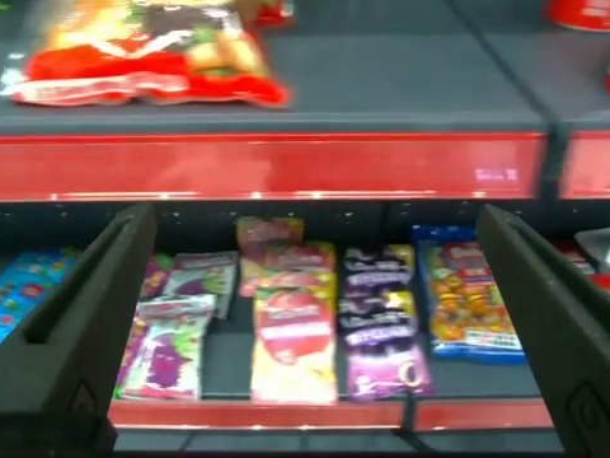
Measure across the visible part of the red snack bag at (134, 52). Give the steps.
True span ≈ 15.4 cm
Endpoints: (30, 52), (262, 53)
Span in pixels = sqrt((262 - 30)^2 + (53 - 52)^2) = 232 px
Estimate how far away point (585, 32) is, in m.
0.344
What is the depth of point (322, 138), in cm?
24.4
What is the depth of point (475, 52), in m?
0.319
